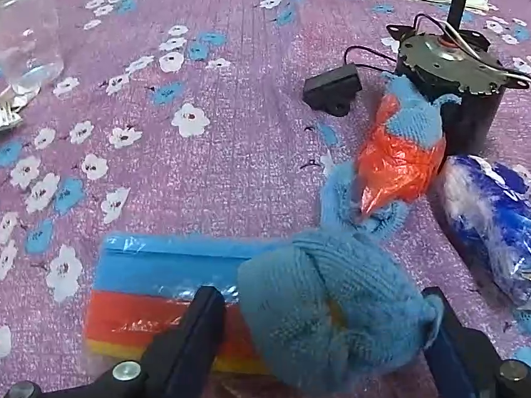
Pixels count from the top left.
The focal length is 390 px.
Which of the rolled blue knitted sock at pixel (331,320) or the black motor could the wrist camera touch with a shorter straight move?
the rolled blue knitted sock
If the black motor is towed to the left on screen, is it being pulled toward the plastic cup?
yes
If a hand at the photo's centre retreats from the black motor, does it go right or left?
left
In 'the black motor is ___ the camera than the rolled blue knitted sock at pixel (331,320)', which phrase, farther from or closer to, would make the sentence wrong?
closer to
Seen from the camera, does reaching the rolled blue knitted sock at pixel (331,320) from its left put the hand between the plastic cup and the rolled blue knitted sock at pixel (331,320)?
yes
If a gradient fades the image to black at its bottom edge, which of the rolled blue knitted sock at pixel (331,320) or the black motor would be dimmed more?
the rolled blue knitted sock
